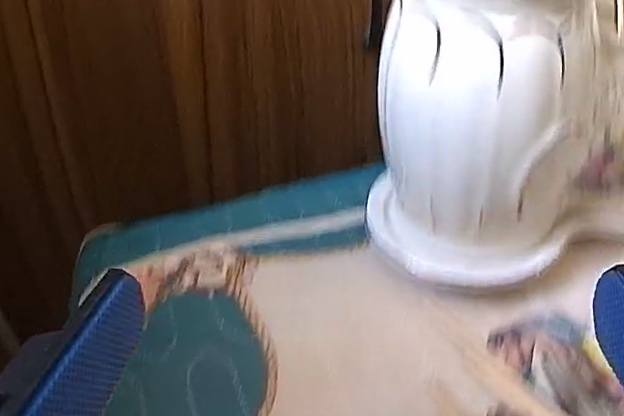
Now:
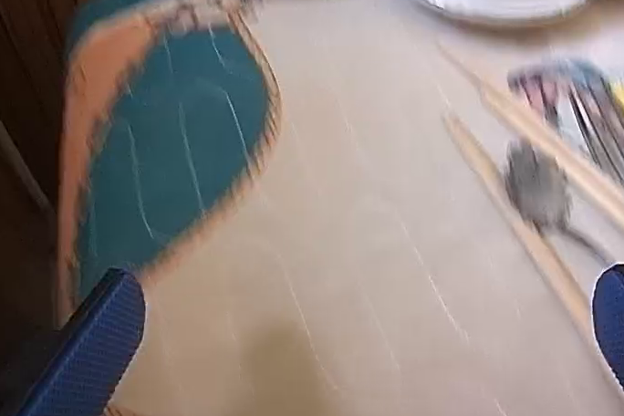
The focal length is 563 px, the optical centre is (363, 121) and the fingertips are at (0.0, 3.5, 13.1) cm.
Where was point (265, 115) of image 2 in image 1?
[263, 379]
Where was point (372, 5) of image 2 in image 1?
[362, 266]
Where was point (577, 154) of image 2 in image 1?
[549, 409]
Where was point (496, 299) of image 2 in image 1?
out of view
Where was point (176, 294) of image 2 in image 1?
out of view
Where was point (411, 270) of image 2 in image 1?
out of view
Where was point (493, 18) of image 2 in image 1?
[473, 284]
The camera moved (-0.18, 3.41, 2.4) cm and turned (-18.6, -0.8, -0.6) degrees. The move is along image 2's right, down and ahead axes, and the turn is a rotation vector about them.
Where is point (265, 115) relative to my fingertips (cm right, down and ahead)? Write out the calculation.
In image 1: (263, 379)
Lens distortion: too large to triangulate
Estimated depth ~ 20.0 cm
Right of the camera = (x - centre x) * depth / focal length = (265 - 363) * 20.0 / 563 = -3.5 cm
Down from the camera = (y - centre y) * depth / focal length = (115 - 121) * 20.0 / 563 = -0.2 cm
From the fingertips = (right, down, depth) - fingertips = (-3.5, -0.2, 20.0) - (0.0, 3.5, 13.1) = (-3.5, -3.7, 6.9) cm
If I closed now, would that point be between the fingertips? no
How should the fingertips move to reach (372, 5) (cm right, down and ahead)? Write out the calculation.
In image 1: (362, 266)
Lens distortion: too large to triangulate
Estimated depth ~ 24.9 cm
Right of the camera = (x - centre x) * depth / focal length = (372 - 363) * 24.9 / 563 = 0.4 cm
Down from the camera = (y - centre y) * depth / focal length = (5 - 121) * 24.9 / 563 = -5.1 cm
From the fingertips = (right, down, depth) - fingertips = (0.4, -5.1, 24.9) - (0.0, 3.5, 13.1) = (0.4, -8.6, 11.8) cm
If I closed now, would that point be between the fingertips? no
